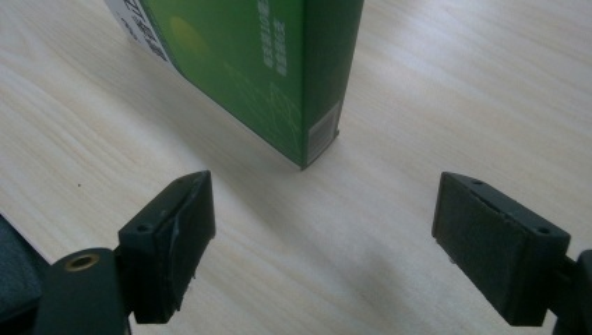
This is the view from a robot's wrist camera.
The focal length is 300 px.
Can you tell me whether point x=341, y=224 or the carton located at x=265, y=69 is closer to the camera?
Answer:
carton located at x=265, y=69
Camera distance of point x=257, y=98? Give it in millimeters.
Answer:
122
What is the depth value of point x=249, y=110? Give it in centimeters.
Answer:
14
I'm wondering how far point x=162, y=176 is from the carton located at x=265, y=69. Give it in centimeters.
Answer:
8
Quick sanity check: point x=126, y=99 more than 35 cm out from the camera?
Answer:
Nope.
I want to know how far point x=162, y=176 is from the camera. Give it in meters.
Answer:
0.14
